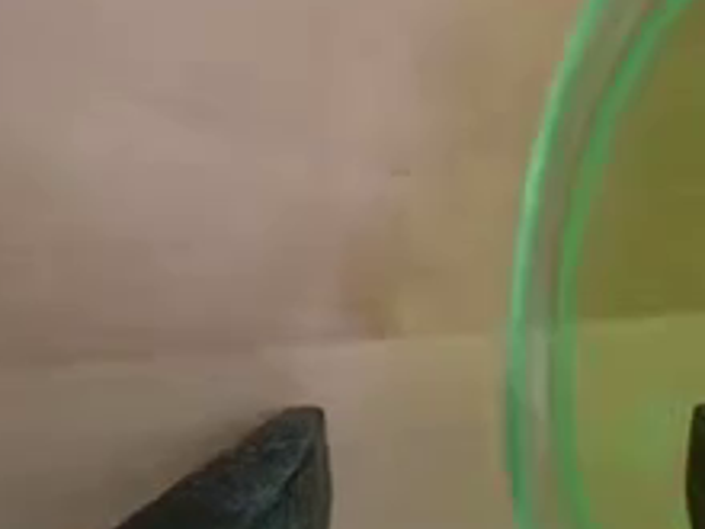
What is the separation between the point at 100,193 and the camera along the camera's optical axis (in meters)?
0.097

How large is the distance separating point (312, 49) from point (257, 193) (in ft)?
0.052

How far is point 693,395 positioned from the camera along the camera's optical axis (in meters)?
0.139

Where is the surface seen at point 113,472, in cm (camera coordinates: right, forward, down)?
(-2.3, 10.1, 2.0)

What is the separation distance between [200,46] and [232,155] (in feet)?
0.036

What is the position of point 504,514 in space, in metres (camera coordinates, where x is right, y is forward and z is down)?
(0.019, 0.124, 0.030)

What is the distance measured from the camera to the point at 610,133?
129mm

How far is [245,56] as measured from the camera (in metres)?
0.103

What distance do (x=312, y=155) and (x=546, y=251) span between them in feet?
0.110

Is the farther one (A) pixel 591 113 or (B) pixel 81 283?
(A) pixel 591 113

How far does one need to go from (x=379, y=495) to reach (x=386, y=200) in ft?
0.108

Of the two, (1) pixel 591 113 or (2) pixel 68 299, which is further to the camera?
(1) pixel 591 113

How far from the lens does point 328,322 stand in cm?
11.1

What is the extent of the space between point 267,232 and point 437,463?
0.112 feet

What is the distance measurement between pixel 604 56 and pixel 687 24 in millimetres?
16

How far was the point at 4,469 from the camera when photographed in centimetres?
9.6

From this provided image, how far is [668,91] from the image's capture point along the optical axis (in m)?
0.134

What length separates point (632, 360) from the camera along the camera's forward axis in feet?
0.437

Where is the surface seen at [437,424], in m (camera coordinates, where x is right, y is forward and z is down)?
(0.010, 0.118, 0.018)

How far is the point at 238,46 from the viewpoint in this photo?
10.3 centimetres
